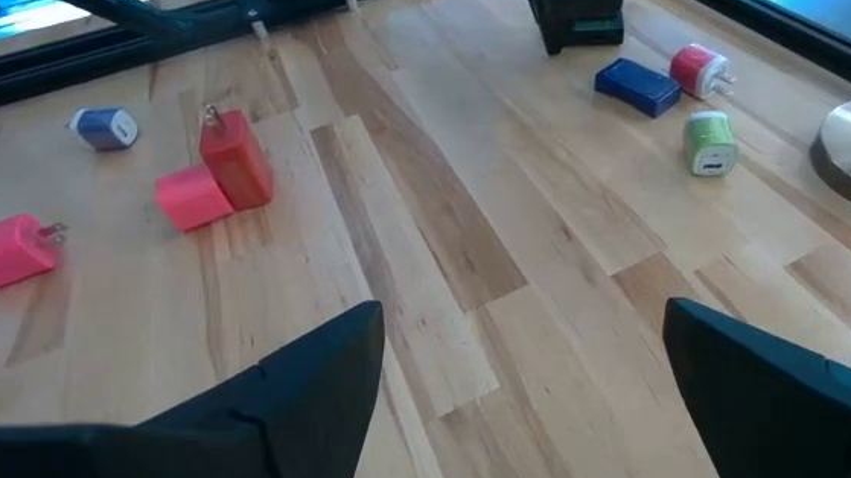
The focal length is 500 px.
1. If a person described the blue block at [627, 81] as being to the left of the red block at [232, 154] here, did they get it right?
no
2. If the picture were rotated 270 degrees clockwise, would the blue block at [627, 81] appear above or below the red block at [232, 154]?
above
